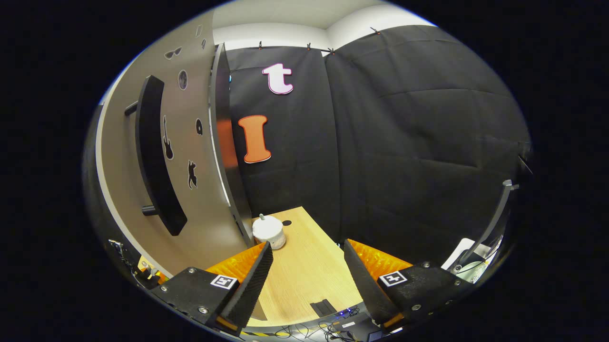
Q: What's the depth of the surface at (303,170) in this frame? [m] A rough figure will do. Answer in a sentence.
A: The surface at (303,170) is at a depth of 1.05 meters.
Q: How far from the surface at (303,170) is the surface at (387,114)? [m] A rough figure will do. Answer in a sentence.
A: The segment joining the surface at (387,114) and the surface at (303,170) has a length of 0.68 meters.
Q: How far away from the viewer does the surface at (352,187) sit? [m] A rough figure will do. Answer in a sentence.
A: The image puts the surface at (352,187) at a depth of 1.03 meters.
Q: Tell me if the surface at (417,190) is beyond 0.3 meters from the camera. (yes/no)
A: Yes
